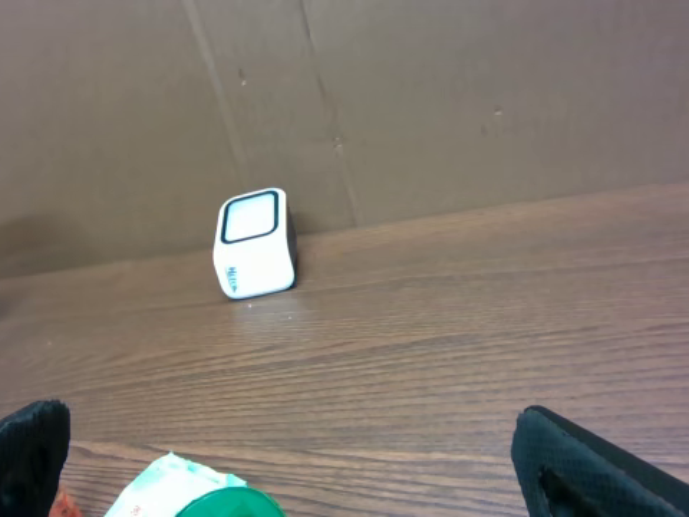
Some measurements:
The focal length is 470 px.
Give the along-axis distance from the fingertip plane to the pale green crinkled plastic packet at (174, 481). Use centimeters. 13.2 cm.
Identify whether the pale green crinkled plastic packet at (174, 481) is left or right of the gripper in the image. Left.
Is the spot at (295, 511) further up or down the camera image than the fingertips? Down.
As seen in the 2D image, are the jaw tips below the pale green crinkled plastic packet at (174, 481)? No.
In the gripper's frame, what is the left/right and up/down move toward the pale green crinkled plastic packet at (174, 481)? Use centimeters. Left: 7.5 cm, down: 17.6 cm.
